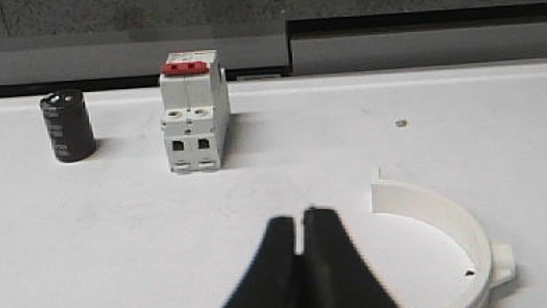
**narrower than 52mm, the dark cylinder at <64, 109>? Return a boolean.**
true

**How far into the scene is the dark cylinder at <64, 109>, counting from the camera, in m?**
0.485

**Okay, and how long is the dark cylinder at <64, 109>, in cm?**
5.2

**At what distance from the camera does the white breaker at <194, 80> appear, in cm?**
46.2

